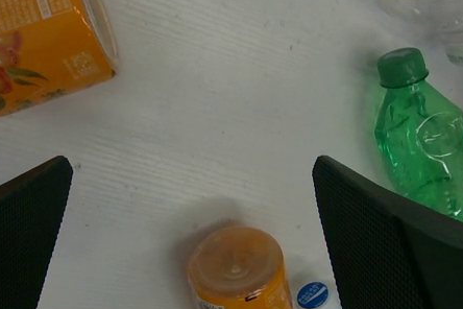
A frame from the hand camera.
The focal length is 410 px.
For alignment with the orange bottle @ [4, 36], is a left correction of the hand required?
yep
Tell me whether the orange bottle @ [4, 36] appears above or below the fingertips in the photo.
above
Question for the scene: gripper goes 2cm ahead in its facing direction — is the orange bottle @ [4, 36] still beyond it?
yep
